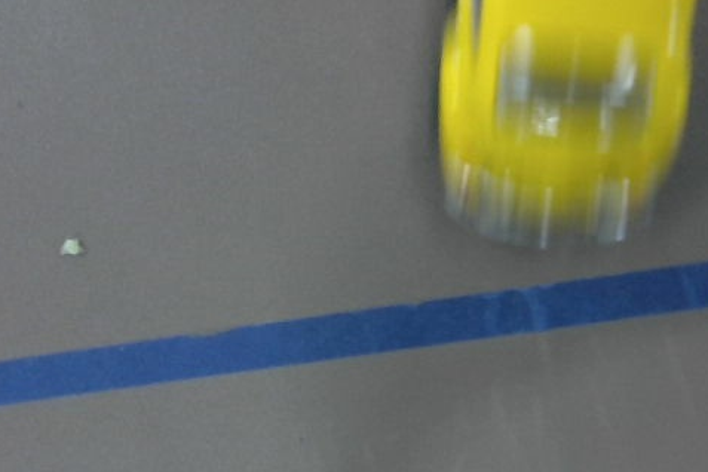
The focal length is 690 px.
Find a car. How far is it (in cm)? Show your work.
Position in the image: (566, 55)
Edges: (440, 92), (688, 102)
Apparent size = sqrt((688 - 440)^2 + (102 - 92)^2) = 248 px
Real size ≈ 5.0 cm
Distance from the camera = focal length * real size / apparent size = 690 * 5.0 / 248 = 13.9 cm
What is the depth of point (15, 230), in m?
0.157
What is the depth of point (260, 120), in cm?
15.4
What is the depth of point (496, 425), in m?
0.159
